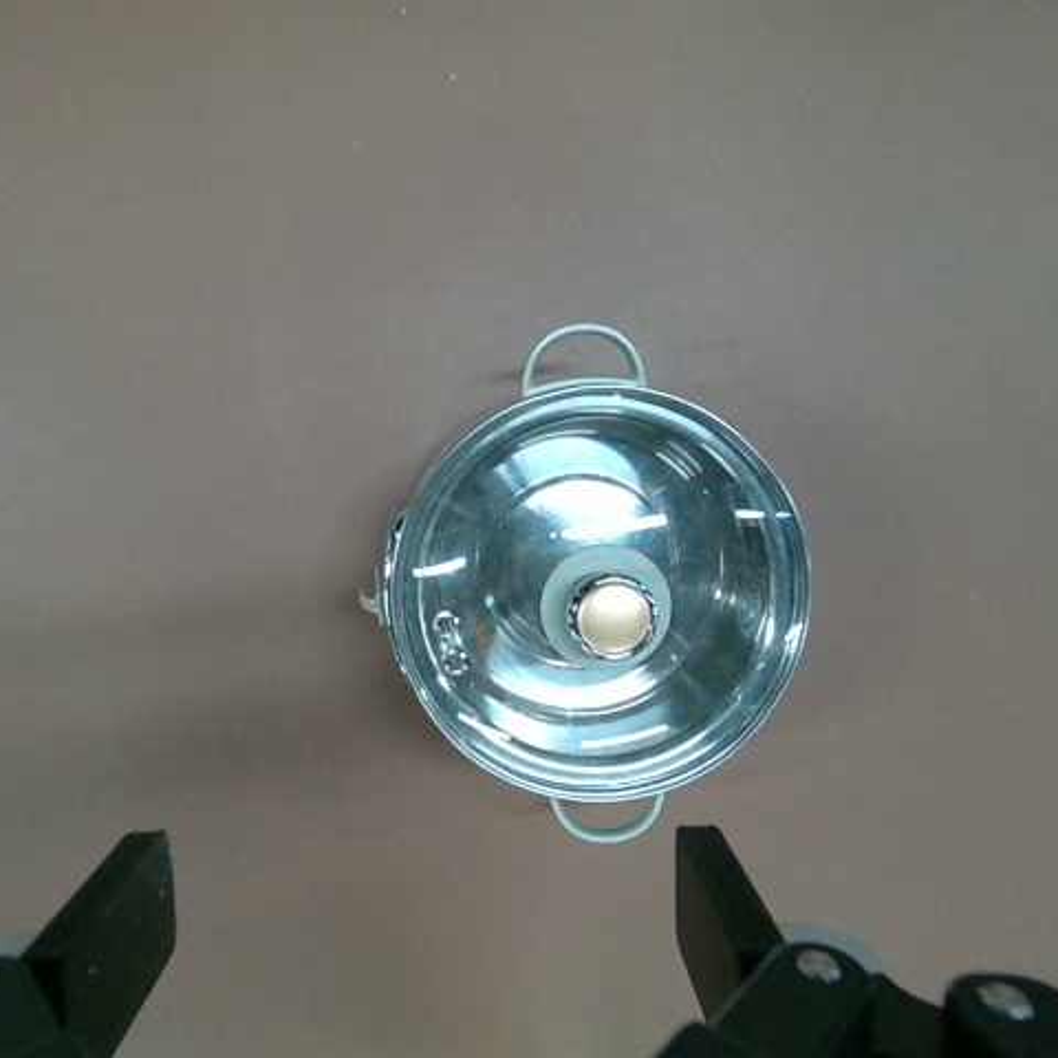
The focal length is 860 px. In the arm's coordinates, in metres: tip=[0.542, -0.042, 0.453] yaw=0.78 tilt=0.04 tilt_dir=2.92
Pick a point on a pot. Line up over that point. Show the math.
Pot: at (591, 596)
Where the gripper would land: (472, 573)
Gap right in the picture ≈ 0.065 m
Gap up in the picture ≈ 0.003 m
Picture right, in the arm's axes = (cos(yaw), sin(yaw)) = (cos(0.78), sin(0.78)) = (0.711, 0.703)
Picture up, in the arm's axes = (-sin(yaw), cos(yaw)) = (-0.703, 0.711)
Move = gap right × picture right + gap up × picture up = 0.065 × (0.711, 0.703) + 0.003 × (-0.703, 0.711) = (0.044, 0.048) m
Goal = tip + move = (0.542, -0.042) + (0.044, 0.048) = (0.586, 0.006) m
Length of the move = √(0.044² + 0.048²) = 0.065 m
Lined up before moving (within 0.02 m)? 0.065 ≥ 0.02, so no
